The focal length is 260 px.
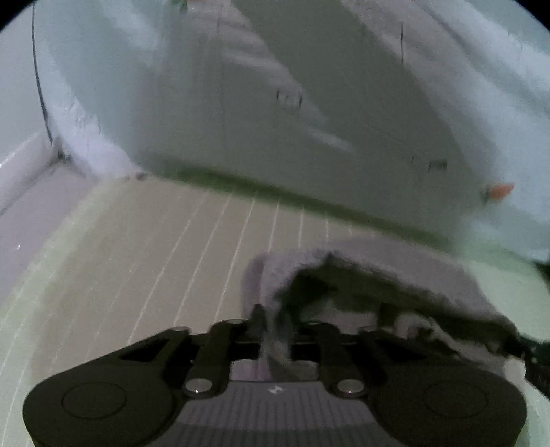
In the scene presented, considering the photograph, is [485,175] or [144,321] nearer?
[144,321]

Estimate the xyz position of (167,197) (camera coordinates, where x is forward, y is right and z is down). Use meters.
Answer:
(0.338, -0.154, -0.063)

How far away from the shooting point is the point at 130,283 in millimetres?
231

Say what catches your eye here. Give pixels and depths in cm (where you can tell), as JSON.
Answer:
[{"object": "grey garment", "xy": [371, 274]}, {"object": "grid mat", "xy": [179, 241], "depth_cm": 28.2}]

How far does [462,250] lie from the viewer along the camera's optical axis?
351mm

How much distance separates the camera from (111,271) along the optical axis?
0.24m

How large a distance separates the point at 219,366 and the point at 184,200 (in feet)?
1.02

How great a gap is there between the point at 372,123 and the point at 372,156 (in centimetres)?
5.3

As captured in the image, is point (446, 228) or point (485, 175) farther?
point (446, 228)

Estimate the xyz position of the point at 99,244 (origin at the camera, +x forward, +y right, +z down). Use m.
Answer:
(0.259, -0.217, 0.004)

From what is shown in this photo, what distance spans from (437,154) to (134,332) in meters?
0.42

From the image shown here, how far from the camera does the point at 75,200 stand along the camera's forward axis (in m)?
0.31

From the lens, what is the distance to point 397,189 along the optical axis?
1.156ft

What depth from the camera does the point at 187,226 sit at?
302mm

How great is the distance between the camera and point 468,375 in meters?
0.05

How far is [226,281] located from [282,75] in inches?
9.71

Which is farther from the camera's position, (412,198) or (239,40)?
(412,198)

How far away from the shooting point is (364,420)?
1.70 inches
